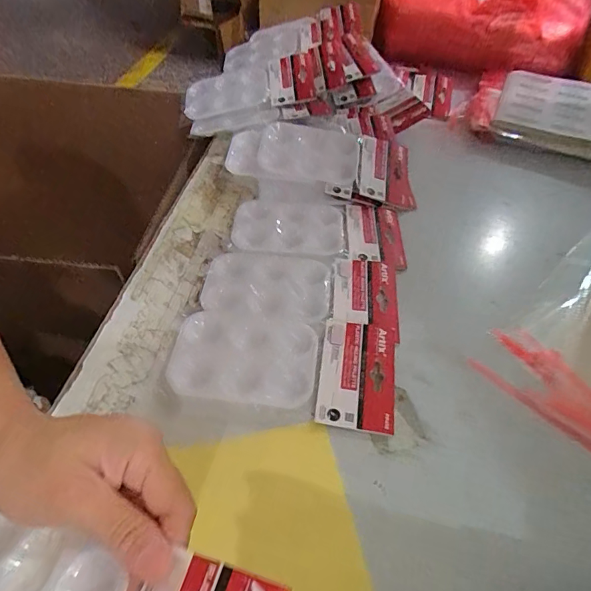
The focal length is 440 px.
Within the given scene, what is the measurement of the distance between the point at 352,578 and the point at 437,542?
0.064m

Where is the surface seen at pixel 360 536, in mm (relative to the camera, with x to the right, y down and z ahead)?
(45, 167, 306)

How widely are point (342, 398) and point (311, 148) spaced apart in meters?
0.319

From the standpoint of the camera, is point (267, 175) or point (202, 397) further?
point (267, 175)

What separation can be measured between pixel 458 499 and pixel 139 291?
0.338 m

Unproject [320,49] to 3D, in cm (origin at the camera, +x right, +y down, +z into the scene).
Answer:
(3.8, -37.8, 67.7)

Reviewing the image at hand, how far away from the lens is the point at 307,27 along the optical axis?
0.703m

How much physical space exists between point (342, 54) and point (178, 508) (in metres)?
0.679

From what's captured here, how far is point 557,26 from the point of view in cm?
69.9

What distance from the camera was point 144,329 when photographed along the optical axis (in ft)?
1.353

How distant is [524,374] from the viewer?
0.385 meters

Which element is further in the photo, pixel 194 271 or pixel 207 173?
pixel 207 173

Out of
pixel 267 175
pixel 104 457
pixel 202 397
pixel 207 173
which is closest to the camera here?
pixel 104 457

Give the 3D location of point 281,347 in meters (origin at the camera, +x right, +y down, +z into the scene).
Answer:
(-0.012, 0.046, 0.396)

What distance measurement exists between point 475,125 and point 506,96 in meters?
0.094

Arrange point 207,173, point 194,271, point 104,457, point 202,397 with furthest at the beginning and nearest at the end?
point 207,173, point 194,271, point 202,397, point 104,457

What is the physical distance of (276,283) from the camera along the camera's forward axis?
444 millimetres

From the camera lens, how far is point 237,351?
39.1 cm

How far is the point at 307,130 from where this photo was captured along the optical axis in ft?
1.825

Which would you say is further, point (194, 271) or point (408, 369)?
point (194, 271)

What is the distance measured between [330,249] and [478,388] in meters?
0.204

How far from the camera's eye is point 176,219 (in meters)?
0.521

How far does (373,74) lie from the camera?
0.639 metres
